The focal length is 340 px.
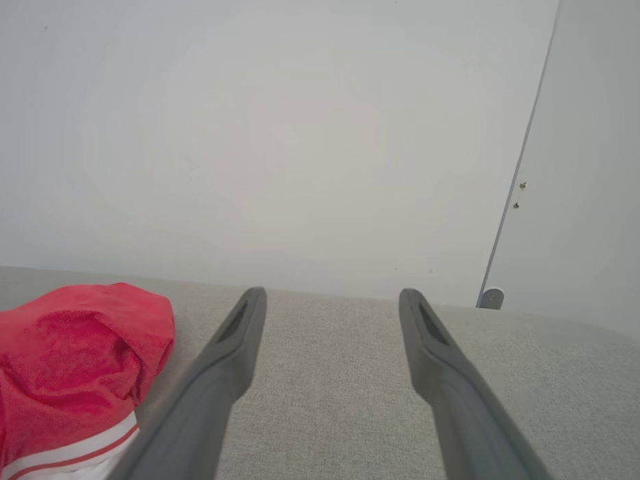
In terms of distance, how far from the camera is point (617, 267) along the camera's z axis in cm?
59.5

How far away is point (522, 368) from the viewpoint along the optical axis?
33.8 centimetres

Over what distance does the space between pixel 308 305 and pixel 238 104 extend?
0.338 m

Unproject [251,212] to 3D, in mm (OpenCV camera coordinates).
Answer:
(-124, -49, 614)

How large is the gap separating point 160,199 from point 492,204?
58.4 cm

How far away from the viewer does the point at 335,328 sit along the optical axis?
1.259ft

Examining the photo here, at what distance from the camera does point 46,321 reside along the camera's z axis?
0.225m

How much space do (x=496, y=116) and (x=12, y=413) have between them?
2.015 ft

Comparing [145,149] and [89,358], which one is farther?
[145,149]

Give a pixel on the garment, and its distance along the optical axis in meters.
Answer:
(42,362), 0.210 meters

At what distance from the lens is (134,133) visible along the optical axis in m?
0.574

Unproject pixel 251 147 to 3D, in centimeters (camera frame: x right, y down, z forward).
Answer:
(-11.4, -15.3, 56.4)

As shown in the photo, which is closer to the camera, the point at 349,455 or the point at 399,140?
the point at 349,455

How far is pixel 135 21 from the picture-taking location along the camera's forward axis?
0.501m

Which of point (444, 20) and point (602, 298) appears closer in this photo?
point (444, 20)

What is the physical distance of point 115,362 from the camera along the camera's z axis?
0.787 feet

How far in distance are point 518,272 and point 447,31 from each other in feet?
1.422

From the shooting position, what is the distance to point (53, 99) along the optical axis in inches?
22.22
